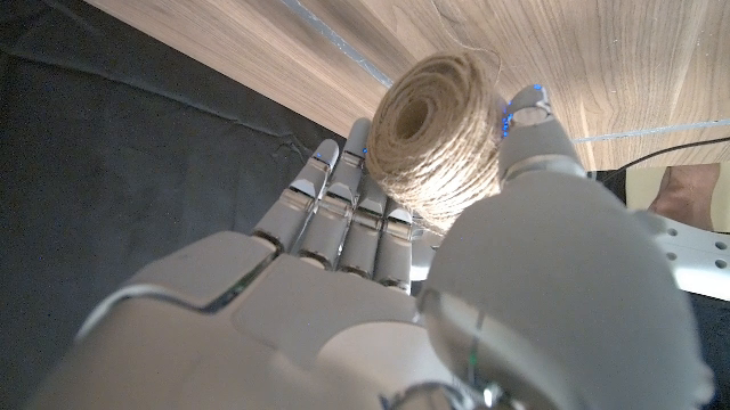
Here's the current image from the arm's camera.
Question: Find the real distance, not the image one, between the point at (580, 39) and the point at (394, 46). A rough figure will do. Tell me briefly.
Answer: roughly 23 centimeters

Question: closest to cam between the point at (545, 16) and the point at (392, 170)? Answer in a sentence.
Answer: The point at (392, 170) is closer to the camera.

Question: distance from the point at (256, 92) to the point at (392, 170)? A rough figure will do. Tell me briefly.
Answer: ~55 centimeters

